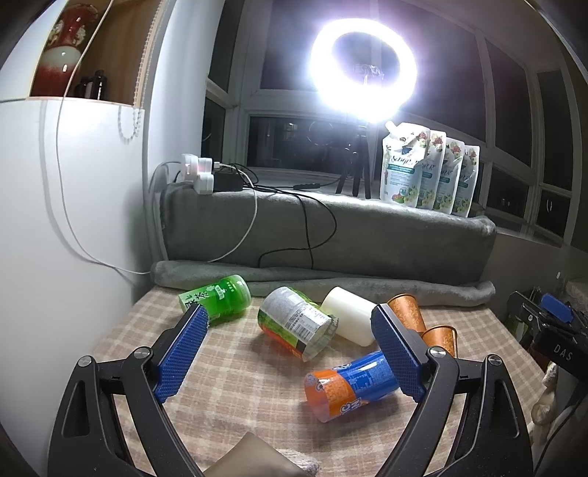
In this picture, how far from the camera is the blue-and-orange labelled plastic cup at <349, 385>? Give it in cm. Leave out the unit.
20.1
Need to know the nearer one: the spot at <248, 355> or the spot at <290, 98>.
spot at <248, 355>
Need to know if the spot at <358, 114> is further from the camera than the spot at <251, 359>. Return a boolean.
True
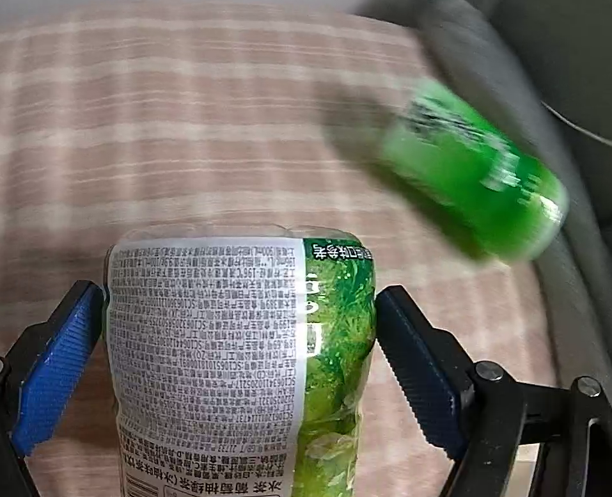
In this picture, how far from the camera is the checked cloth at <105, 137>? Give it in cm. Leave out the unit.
18.7
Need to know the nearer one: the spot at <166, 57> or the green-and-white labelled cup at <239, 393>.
green-and-white labelled cup at <239, 393>
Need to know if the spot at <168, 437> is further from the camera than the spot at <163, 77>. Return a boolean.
False
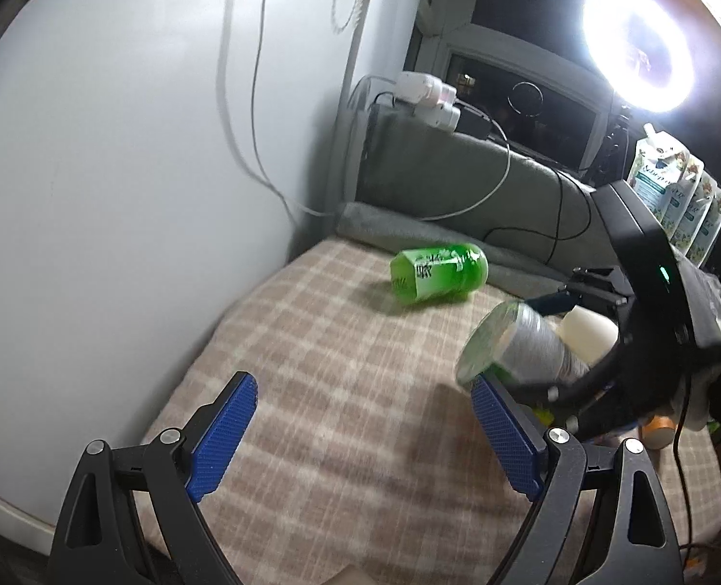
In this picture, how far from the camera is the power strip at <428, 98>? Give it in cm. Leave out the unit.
34.1
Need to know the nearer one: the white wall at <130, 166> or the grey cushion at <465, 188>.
white wall
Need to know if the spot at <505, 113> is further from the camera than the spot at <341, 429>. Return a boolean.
True
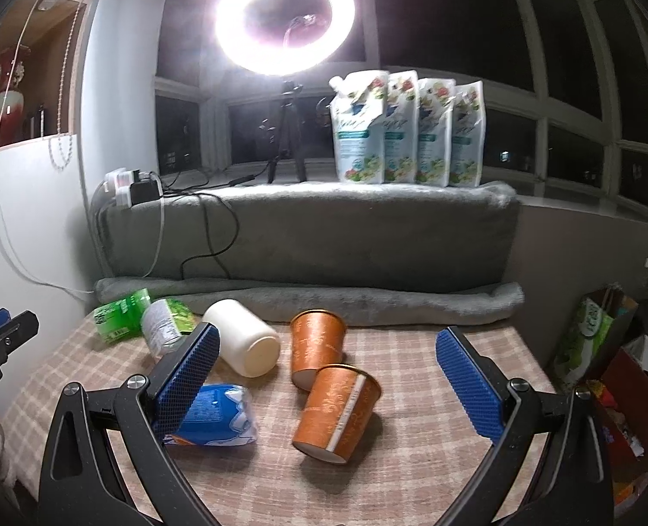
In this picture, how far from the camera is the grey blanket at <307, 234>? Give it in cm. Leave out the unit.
39.9
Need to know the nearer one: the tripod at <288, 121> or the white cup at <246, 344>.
white cup
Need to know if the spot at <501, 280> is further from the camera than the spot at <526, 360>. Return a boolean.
True
